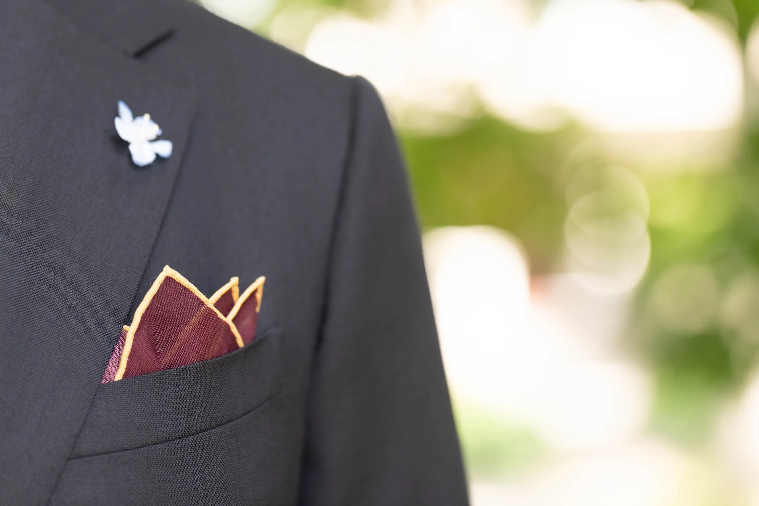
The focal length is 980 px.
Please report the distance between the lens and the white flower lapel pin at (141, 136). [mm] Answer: Maybe 500 mm.
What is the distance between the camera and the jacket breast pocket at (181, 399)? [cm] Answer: Somewhere near 47.9 cm.
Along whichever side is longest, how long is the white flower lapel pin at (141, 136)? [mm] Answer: About 37 mm, I think.
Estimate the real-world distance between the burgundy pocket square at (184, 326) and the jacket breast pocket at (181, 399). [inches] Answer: Close to 1.4 in.
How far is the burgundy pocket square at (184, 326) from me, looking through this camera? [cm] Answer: Around 47.9 cm.
